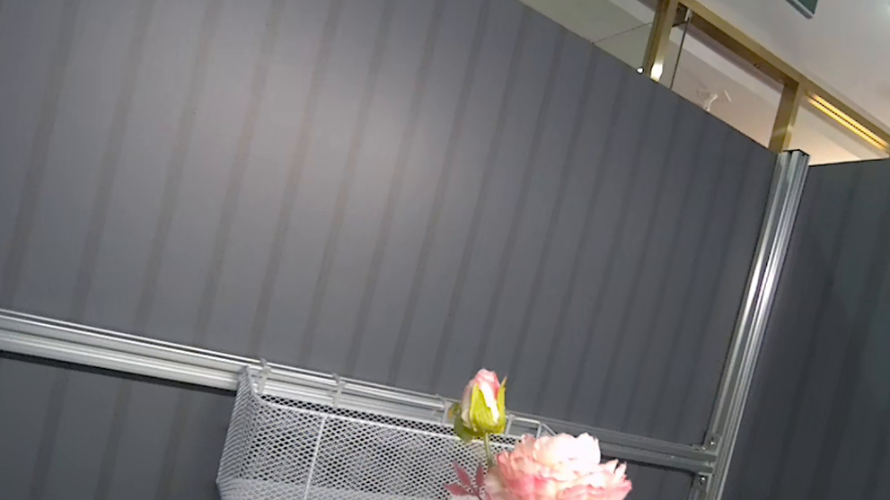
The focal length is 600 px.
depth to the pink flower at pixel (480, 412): 32.3 cm.
